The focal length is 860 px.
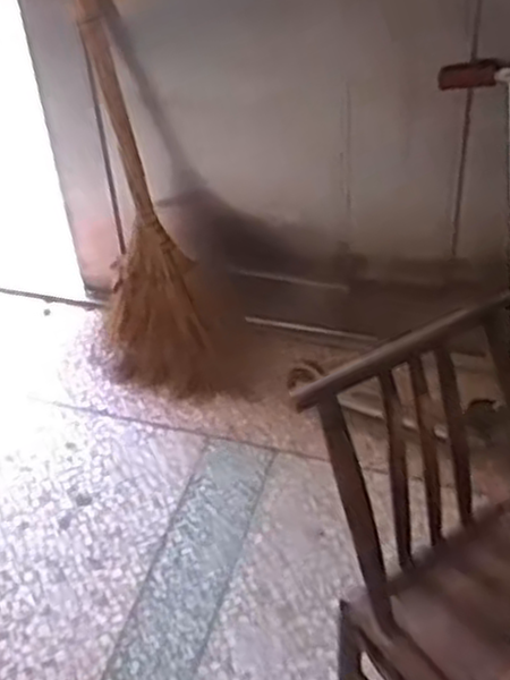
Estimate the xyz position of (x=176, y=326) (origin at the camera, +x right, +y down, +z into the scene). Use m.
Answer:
(-0.179, -0.031, 1.968)

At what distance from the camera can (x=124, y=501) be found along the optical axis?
1.784 m

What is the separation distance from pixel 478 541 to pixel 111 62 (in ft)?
3.765

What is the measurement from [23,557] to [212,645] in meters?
0.417

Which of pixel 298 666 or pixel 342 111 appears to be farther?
pixel 342 111

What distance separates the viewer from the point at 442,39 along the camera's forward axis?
1514 mm

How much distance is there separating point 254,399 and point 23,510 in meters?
0.548

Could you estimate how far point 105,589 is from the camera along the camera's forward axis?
1652 mm

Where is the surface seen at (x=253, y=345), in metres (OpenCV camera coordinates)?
(-0.004, 0.011, 2.116)

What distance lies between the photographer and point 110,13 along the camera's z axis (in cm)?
172.6

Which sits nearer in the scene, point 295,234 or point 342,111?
point 342,111

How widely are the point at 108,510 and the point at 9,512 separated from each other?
199 mm

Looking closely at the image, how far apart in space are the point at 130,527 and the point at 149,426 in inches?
9.71

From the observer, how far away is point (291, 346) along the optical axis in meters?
2.076

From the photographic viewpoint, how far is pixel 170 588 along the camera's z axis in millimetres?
1644

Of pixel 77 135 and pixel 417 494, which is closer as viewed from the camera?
pixel 417 494

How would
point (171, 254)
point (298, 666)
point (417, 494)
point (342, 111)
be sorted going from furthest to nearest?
point (171, 254) → point (342, 111) → point (298, 666) → point (417, 494)

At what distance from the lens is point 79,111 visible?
1.884 meters

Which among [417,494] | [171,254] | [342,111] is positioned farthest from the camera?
[171,254]

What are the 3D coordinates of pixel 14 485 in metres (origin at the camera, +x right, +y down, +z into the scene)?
(-0.499, 0.299, 1.827)

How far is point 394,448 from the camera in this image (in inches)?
48.06

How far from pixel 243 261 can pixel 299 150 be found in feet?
1.274

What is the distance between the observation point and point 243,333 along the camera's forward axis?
2155 millimetres
